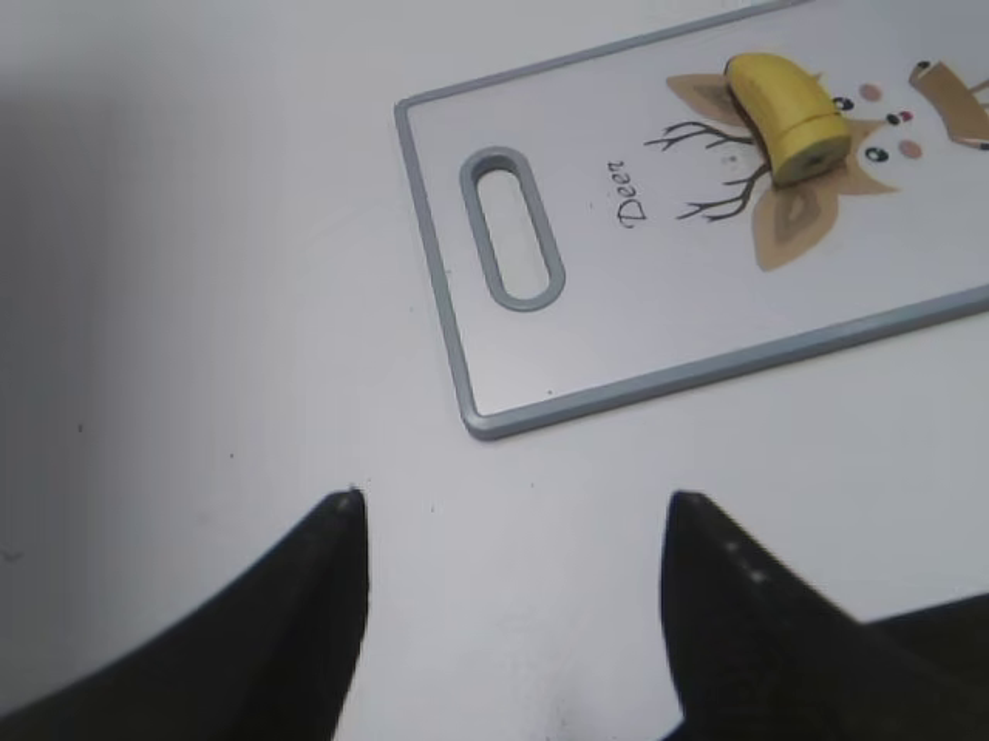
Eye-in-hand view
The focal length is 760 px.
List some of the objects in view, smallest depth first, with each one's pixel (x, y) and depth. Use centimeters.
- white cutting board: [651, 303], 36.1 cm
- yellow toy banana: [804, 135], 36.6 cm

